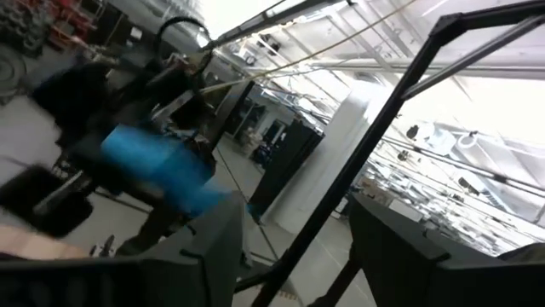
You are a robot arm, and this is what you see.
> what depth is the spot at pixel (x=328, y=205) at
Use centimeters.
About 65.8 cm
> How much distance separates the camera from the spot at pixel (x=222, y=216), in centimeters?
About 8.2 cm
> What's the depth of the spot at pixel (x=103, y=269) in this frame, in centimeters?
About 3.5 cm
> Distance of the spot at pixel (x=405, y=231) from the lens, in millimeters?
About 73 mm
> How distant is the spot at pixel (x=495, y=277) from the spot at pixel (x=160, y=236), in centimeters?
About 71.5 cm
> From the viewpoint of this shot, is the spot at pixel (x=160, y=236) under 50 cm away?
No
